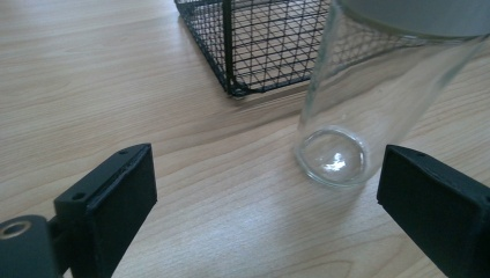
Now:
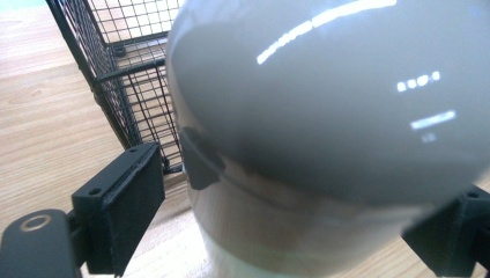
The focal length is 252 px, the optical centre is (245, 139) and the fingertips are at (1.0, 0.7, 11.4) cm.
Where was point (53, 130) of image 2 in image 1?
[142, 64]
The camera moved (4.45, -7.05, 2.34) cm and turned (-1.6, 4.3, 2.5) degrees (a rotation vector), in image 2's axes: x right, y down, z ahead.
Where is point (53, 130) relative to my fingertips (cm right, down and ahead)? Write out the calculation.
Match in image 1: (142, 64)
Lens distortion: small
With the camera's turn undone = (142, 64) rotated by (1.6, -4.3, -2.5) degrees = (115, 59)
Shift in y = 59 - 130 = -71 px
Pixels from centre = 59 - 139 = -80 px
Depth = (focal length * move down - pixels from centre * move ahead) / shift = (252 * (-7.05) - (-80) * 2.34) / (-71) = (-1776.6 - (-187.2)) / (-71) = -1589.4 / (-71) = 22.4 cm
Right of the camera = (x - centre x) * depth / focal length = (53 - 245) * 22.4 / 252 = -17.1 cm
Down from the camera = (y - centre y) * depth / focal length = (130 - 139) * 22.4 / 252 = -0.8 cm
From the fingertips = (right, down, depth) - fingertips = (-17.1, -0.8, 22.4) - (1.0, 0.7, 11.4) = (-18.1, -1.5, 11.0) cm
Between the fingers? no
